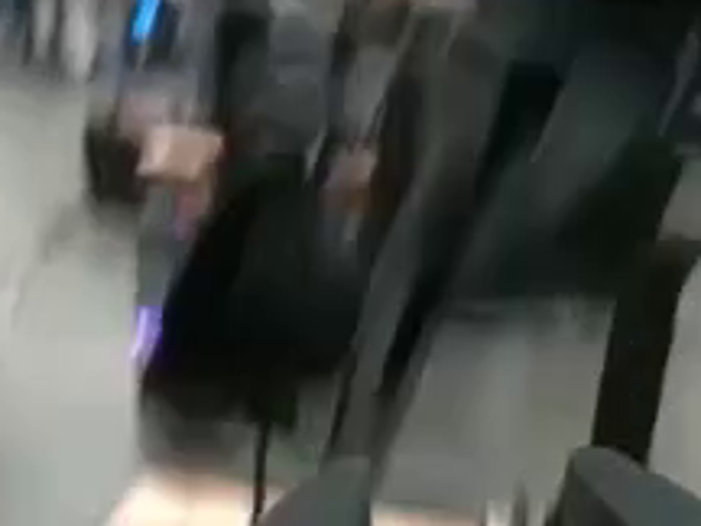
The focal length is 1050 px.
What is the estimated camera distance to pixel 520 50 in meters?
0.249

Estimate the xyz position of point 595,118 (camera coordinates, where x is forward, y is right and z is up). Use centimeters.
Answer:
(24.5, 5.7, 3.3)

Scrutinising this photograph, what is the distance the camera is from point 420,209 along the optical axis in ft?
0.820

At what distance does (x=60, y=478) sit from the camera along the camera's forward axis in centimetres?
239.1

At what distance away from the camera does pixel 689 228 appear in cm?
24.3

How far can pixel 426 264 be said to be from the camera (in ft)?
0.802

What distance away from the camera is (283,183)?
28.5 centimetres

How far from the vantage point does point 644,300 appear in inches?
9.69

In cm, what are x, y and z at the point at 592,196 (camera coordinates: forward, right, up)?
(24.2, 5.6, 1.5)

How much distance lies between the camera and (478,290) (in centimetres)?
24.1

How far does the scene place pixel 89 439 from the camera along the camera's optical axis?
100.63 inches

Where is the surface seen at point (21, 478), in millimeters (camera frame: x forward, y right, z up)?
(2381, -746, -491)
